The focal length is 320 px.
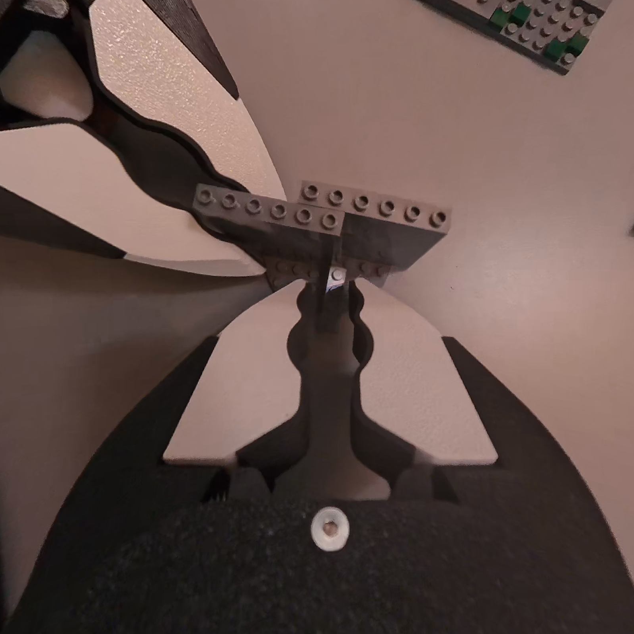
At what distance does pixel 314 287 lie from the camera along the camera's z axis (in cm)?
15.4

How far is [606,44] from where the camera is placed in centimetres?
15.3

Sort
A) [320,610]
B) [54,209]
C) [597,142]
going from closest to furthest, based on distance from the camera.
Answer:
[320,610] → [54,209] → [597,142]

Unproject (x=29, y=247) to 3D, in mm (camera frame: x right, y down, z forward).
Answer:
(-149, -37, 172)

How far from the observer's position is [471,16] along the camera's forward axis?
154 millimetres

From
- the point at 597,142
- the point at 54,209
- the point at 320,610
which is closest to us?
the point at 320,610

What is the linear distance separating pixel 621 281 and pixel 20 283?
302mm

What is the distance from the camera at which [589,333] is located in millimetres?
150

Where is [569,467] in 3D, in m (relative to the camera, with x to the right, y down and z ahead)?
(0.049, 0.029, 0.061)

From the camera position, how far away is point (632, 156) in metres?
0.15

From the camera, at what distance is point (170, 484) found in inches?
2.43

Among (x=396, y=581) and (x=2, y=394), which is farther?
(x=2, y=394)

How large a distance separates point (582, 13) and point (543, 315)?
0.514 ft

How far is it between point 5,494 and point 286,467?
0.18m

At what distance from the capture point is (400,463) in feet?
0.22

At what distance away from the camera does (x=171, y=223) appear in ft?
0.38

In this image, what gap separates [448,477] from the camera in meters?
0.06

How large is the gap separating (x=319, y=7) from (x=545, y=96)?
0.420 ft

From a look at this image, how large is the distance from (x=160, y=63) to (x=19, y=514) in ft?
0.69

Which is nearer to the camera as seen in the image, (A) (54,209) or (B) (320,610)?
(B) (320,610)

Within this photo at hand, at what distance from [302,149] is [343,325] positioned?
3.70 inches

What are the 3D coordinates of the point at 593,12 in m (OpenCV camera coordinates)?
(0.141, -0.155, 0.150)
